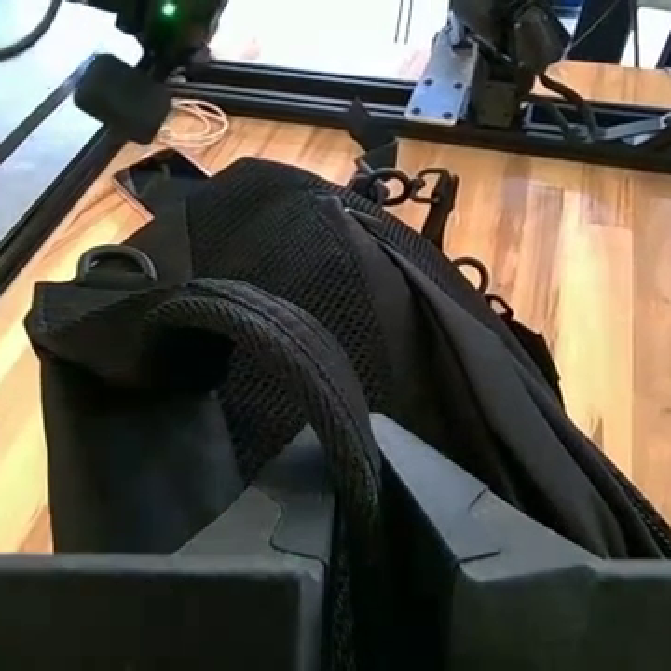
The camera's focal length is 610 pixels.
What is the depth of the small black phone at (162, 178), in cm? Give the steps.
True size ≈ 7.8 cm
Opposite edges: (127, 198), (194, 162)
Size in the image = √((194 − 127)² + (198 − 162)²) = 76 px
Depth = focal length × true size / size in the image = 610 × 7.8 / 76 = 62.6 cm
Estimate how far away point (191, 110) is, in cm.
67.4
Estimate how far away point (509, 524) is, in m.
0.066
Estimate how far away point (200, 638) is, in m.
0.035
